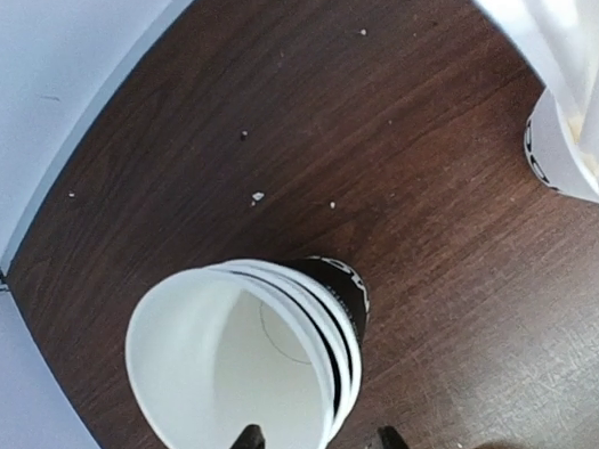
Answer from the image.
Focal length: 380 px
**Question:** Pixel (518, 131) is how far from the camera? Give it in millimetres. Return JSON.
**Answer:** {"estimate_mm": 213}

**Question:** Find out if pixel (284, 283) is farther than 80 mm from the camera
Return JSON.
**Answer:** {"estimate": true}

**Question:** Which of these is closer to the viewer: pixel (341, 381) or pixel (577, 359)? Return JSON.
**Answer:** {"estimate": "pixel (341, 381)"}

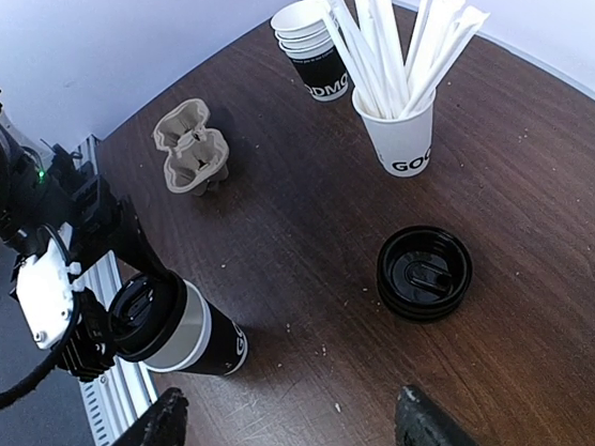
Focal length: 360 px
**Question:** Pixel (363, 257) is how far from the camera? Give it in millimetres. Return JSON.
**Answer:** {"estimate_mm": 393}

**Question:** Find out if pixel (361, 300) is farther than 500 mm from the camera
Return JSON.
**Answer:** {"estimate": false}

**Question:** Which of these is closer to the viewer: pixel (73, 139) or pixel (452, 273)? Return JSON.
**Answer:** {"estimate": "pixel (452, 273)"}

